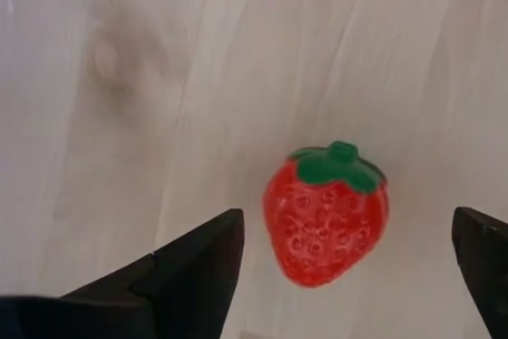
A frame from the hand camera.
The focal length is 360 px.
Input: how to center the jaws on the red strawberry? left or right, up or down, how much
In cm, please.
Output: left: 0.5 centimeters / up: 0.8 centimeters
